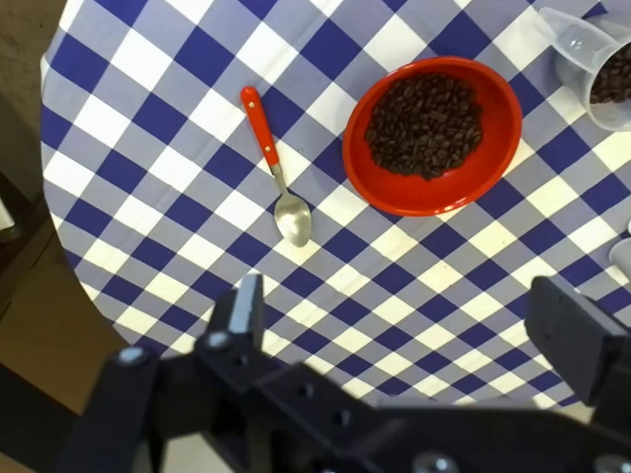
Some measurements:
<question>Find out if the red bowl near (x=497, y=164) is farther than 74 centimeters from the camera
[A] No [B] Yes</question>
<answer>[A] No</answer>
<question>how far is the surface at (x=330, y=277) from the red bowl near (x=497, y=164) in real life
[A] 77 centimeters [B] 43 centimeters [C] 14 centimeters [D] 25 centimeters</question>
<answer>[D] 25 centimeters</answer>
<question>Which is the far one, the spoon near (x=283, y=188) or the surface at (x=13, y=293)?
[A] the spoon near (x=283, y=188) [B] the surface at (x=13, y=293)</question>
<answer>[B] the surface at (x=13, y=293)</answer>
